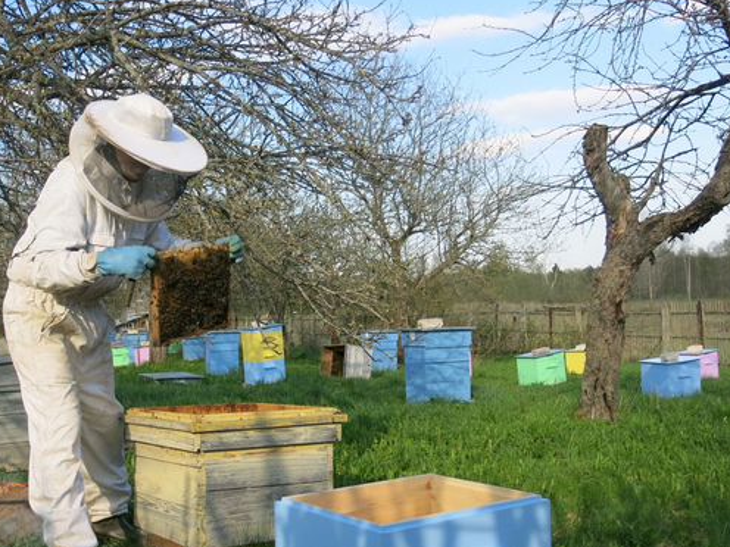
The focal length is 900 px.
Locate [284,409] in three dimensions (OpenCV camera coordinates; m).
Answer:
(-0.33, 0.57, 3.73)

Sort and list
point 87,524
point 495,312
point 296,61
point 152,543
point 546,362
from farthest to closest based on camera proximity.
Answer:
point 495,312
point 546,362
point 296,61
point 152,543
point 87,524

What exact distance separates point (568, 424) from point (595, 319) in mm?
1122

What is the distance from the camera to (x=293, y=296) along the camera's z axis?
4.93m

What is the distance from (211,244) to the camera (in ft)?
10.9

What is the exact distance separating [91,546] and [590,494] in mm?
2599

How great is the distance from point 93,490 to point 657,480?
298cm

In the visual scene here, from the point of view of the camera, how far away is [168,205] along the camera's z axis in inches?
128

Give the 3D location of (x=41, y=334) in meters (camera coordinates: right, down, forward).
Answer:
(-1.14, 0.21, 3.14)

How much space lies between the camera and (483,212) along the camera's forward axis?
19248mm

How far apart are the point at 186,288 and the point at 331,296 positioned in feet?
5.28

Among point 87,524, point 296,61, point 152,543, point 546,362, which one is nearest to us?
point 87,524

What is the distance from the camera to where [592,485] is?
4.78 m

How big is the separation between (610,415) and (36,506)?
5795mm

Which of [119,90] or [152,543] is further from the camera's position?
[119,90]

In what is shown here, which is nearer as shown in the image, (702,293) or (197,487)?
(197,487)

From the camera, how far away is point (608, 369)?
7.88m

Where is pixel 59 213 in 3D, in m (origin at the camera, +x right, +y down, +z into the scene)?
(-1.06, -0.21, 3.10)

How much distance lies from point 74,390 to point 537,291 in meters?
23.4

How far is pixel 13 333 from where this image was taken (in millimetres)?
3132

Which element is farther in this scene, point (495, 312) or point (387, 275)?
point (495, 312)

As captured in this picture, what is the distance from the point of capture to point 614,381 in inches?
307

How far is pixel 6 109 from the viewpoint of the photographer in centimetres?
411
